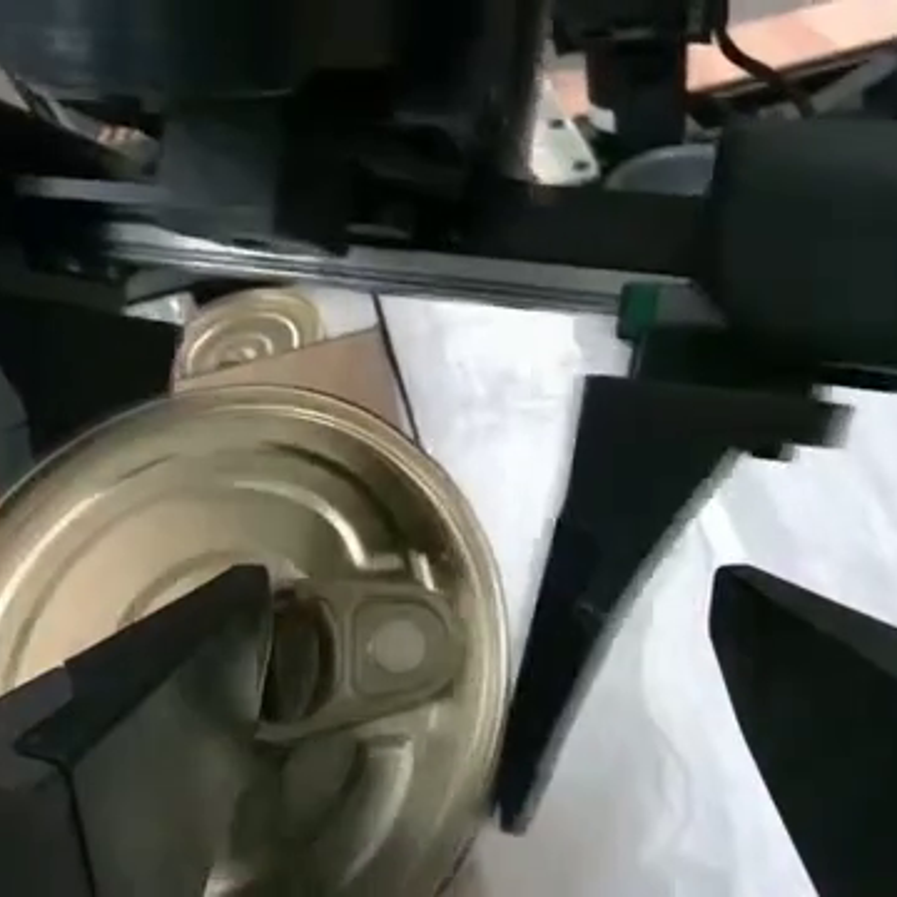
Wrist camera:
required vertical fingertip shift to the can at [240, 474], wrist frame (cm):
up by 1
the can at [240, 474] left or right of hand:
left
